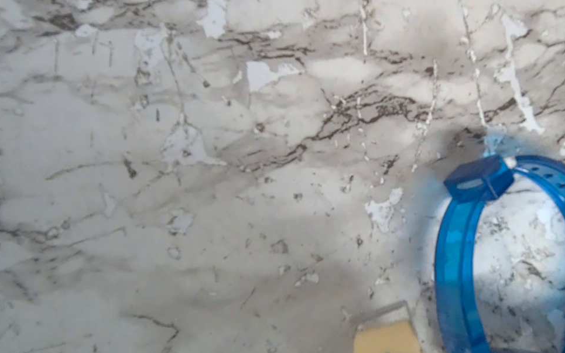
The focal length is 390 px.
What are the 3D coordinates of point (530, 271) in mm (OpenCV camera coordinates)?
(88, 33, 125)

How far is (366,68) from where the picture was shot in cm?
13.7

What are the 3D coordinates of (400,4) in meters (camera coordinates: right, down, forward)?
(0.043, -0.059, 0.138)

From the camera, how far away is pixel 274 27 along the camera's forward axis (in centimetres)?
14.2

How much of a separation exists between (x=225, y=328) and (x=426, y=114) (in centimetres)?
9.4

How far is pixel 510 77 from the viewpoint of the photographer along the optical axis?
13.1 centimetres

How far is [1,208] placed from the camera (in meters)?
0.147

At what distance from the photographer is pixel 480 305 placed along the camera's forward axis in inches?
4.97

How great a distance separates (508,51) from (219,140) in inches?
4.28

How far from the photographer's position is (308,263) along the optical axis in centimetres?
13.5

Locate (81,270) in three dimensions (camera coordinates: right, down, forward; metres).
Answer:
(-0.058, 0.027, 0.143)

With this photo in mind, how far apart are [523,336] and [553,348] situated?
13mm

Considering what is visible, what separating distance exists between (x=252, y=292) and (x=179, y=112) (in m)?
0.060

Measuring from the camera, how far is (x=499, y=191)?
0.351ft

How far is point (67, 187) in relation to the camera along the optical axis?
5.71 inches

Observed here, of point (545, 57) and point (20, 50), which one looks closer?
point (545, 57)

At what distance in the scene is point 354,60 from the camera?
138mm

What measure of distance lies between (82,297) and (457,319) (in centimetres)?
11.3

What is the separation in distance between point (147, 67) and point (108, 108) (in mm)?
17
